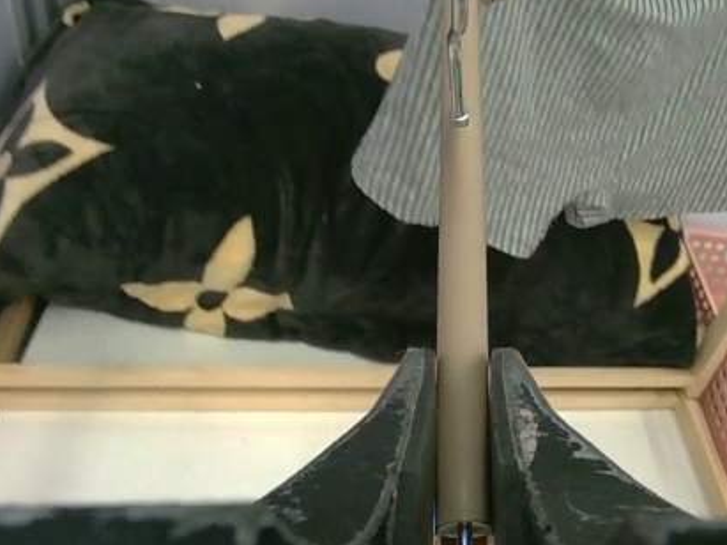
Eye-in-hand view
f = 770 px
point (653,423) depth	67.5 cm
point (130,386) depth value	61.4 cm
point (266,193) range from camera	60.5 cm
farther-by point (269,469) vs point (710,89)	13.6 cm
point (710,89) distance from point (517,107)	13.9 cm
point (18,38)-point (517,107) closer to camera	point (517,107)
